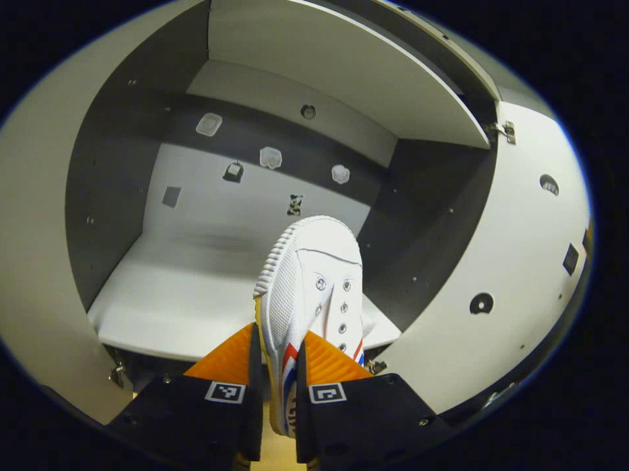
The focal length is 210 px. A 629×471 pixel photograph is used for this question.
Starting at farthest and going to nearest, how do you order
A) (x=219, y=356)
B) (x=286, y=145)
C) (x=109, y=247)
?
(x=286, y=145), (x=109, y=247), (x=219, y=356)

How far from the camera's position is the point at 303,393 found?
63 mm

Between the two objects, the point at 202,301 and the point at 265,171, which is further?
the point at 265,171

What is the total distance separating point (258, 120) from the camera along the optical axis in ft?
1.07

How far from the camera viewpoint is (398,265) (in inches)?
16.68

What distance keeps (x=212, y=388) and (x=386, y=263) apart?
17.57 inches

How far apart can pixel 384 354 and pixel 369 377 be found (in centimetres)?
38.3

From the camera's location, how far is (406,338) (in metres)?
0.34

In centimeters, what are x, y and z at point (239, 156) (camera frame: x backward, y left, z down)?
(-34.2, 13.2, -16.8)

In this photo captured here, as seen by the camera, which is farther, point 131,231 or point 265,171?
point 265,171

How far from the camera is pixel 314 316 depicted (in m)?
0.13

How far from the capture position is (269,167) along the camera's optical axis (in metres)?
0.38

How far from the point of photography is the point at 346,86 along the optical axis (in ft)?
0.97

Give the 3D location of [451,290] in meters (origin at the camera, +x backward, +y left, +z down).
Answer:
(-0.303, -0.250, 0.105)

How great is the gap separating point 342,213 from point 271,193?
0.593ft

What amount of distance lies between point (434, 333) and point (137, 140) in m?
0.56

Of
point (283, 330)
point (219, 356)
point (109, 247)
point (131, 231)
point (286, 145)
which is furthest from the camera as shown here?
point (286, 145)

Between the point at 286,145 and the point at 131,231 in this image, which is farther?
the point at 286,145

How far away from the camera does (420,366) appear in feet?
0.94

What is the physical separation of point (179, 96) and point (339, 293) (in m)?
0.40

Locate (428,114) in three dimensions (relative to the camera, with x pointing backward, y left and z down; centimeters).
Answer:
(-28.4, -22.4, -25.0)

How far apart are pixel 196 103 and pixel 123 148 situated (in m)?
0.21

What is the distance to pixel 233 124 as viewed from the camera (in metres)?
0.31
